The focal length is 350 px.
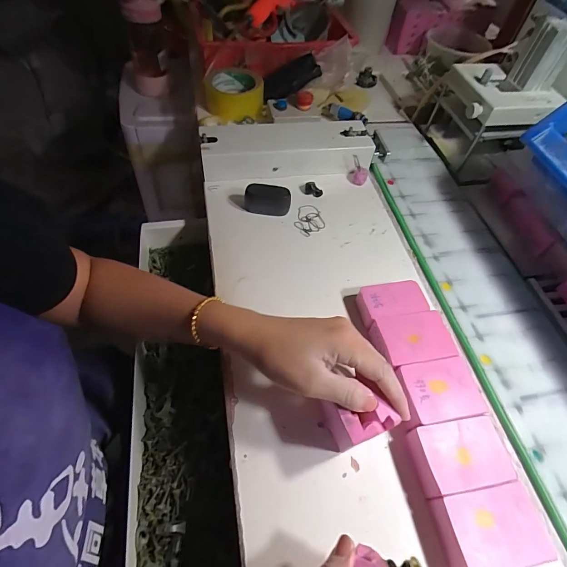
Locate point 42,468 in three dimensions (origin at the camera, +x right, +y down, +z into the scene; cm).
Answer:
(-15.8, 12.1, 23.2)

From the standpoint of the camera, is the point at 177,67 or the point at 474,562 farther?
the point at 177,67

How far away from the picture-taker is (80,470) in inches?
10.53

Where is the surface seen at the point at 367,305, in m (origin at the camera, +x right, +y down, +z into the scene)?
(0.091, 0.023, 0.386)

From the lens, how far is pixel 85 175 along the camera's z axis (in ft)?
4.906

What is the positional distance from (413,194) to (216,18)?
47.6 cm

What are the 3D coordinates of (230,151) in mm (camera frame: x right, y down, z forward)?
(-74, -183, 494)

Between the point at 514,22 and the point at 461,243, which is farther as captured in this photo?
the point at 514,22

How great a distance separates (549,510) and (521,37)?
60.3cm

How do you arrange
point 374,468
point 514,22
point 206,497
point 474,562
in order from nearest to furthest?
point 474,562 → point 374,468 → point 206,497 → point 514,22

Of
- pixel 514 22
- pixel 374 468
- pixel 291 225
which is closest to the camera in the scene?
pixel 374 468

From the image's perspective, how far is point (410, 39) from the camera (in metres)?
0.808

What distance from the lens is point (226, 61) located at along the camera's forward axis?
65.1 cm

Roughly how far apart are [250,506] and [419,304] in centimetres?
25.7

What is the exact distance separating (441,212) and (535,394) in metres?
0.259

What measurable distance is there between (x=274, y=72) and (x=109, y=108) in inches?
44.67

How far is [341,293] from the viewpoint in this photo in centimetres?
42.4

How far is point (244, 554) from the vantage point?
27.7cm

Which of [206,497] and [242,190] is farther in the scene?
[242,190]

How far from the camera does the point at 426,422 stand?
0.313 metres

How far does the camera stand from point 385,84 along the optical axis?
761 millimetres

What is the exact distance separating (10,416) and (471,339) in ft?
1.362

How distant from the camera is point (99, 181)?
1.499 m
